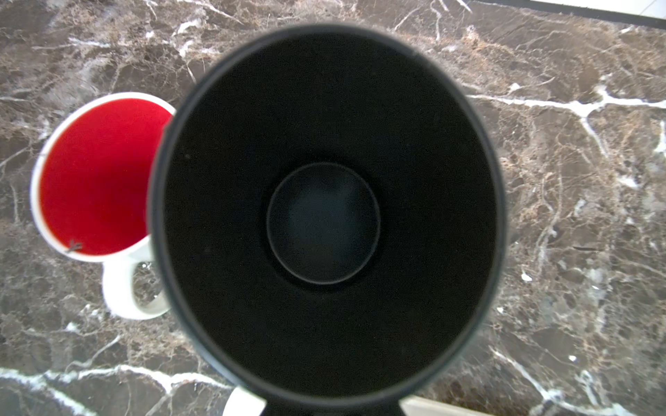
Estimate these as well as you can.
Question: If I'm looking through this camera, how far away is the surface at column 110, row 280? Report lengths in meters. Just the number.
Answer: 0.121

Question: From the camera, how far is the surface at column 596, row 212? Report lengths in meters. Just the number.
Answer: 0.186

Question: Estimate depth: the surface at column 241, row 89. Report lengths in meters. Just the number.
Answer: 0.060

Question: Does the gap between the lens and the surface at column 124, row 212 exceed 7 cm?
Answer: Yes

